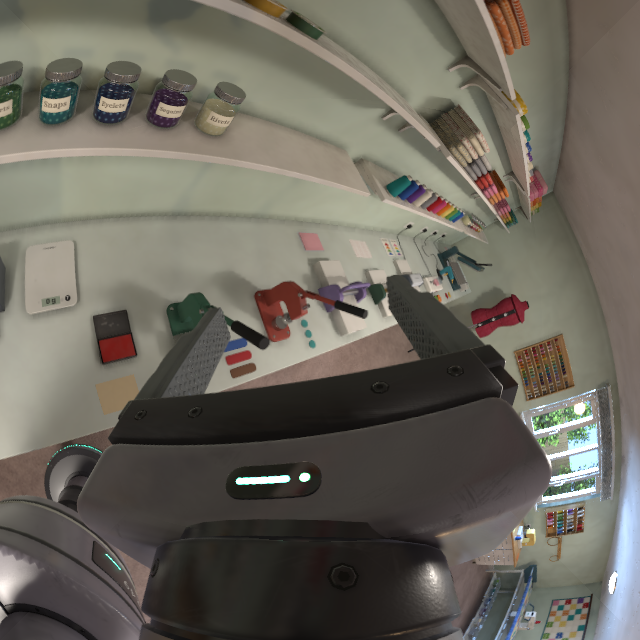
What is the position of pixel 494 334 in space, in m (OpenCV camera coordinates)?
(2.199, 0.183, 3.087)

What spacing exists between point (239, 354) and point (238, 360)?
0.021 meters

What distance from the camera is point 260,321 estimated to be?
3.323ft

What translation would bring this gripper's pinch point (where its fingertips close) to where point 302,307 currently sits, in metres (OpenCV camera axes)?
(-0.047, -0.033, 0.735)

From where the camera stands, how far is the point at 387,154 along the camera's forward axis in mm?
1026

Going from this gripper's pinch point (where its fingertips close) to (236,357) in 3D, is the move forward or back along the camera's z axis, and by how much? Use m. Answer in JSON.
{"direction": "forward", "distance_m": 0.710}

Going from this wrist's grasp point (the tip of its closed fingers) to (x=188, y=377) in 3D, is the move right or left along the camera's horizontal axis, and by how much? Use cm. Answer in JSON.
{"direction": "left", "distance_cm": 5.2}

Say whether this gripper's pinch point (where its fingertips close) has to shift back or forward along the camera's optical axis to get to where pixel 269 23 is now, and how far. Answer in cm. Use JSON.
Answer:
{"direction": "forward", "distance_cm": 4.9}

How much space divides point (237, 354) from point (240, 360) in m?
0.022

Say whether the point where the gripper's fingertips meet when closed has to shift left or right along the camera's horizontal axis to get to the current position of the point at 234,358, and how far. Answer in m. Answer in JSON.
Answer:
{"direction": "left", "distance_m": 0.270}

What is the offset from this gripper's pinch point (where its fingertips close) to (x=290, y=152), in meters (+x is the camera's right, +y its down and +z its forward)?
(-0.070, -0.444, 0.481)

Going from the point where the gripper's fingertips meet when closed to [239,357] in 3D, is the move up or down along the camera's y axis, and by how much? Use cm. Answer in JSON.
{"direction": "down", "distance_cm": 13.2}

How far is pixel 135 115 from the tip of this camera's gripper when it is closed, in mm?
571

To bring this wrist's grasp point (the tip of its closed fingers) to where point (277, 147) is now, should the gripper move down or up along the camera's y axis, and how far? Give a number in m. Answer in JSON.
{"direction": "up", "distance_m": 0.442}

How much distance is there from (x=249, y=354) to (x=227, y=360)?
8.7 cm

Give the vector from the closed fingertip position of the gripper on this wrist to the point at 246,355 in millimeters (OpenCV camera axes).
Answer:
(-237, 127, 737)

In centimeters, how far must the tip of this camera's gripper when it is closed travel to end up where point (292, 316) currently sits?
76.7

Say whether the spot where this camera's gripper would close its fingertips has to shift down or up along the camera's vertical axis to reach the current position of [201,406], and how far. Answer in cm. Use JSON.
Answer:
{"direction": "down", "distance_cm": 3.2}

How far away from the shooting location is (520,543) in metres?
2.447

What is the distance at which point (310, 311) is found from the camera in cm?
119.9
